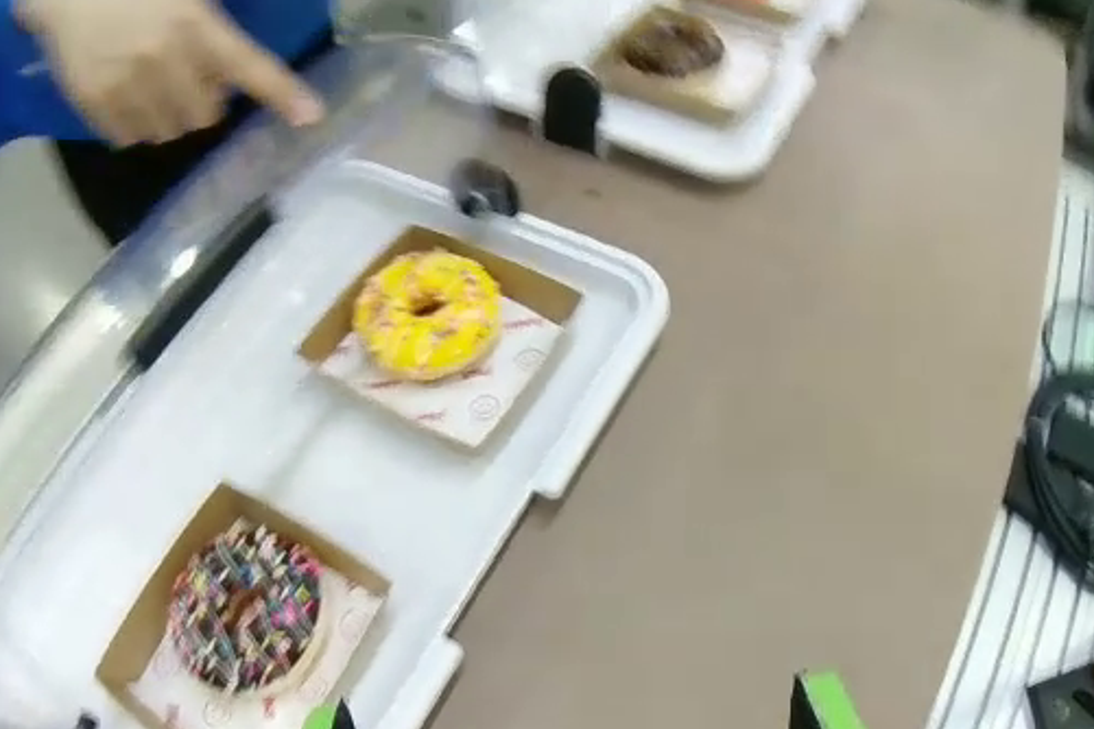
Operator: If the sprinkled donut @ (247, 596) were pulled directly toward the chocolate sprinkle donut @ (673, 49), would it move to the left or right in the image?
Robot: right
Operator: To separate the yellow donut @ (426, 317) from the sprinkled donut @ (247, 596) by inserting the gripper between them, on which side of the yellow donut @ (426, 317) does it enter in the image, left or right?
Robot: left
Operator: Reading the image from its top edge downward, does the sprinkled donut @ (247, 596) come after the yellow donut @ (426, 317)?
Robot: yes
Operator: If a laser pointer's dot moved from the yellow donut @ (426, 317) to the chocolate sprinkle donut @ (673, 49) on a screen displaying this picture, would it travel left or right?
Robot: right
